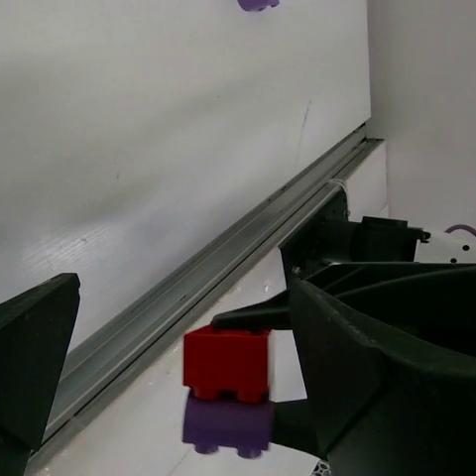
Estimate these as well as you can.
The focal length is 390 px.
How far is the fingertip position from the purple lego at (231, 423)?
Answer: 5.4 cm.
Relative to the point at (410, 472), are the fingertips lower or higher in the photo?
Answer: Higher.
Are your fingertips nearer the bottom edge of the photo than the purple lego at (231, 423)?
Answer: No.
